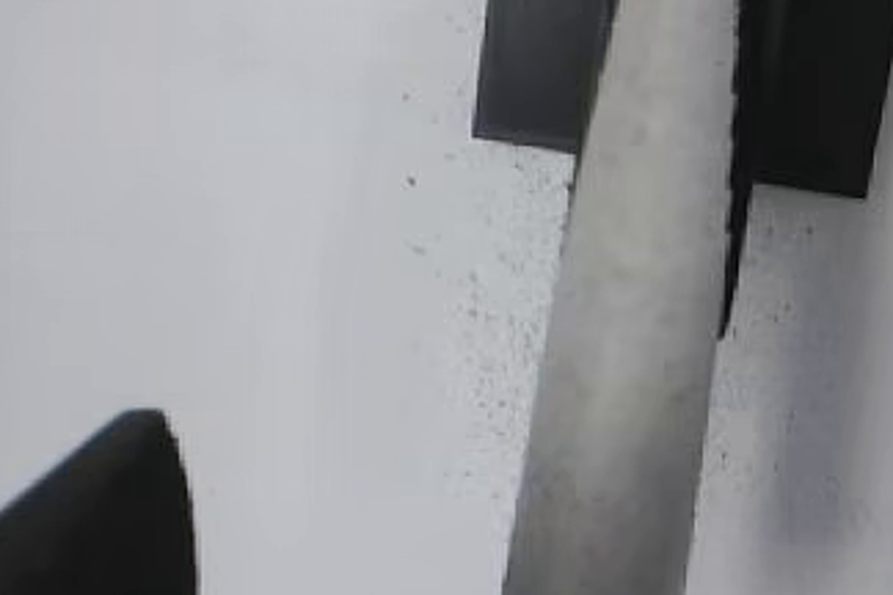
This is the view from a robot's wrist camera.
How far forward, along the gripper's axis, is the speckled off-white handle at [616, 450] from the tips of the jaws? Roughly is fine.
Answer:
approx. 0.01 meters
